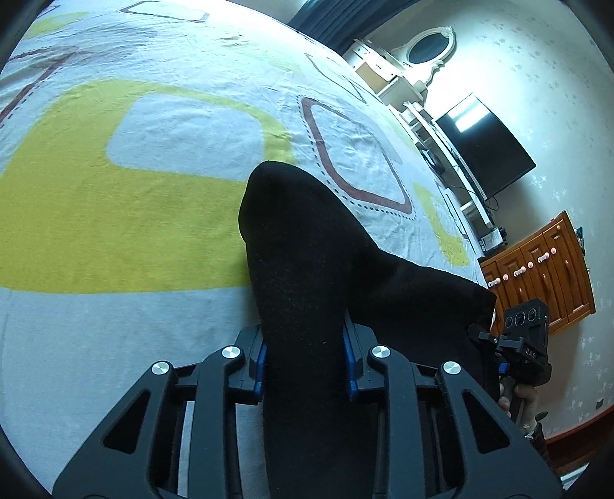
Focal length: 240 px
The estimated depth of the point at [144, 192] from the camera is 0.111 meters.
The camera sees the yellow-patterned bed sheet at pixel [115, 230] at a depth of 0.092 meters.
Between the point at [298, 161] and the point at [469, 109], the one closer to the camera is the point at [298, 161].
Measured from the camera, the point at [259, 440] is 0.089 meters away.
Looking at the point at [284, 138] and the point at [311, 448], the camera sits closer to the point at [311, 448].
The point at [376, 370] has a depth from the camera of 0.069 meters.
The Euclidean distance from the point at [298, 161] to the yellow-patterned bed sheet at pixel [115, 230] measures 0.174 meters.
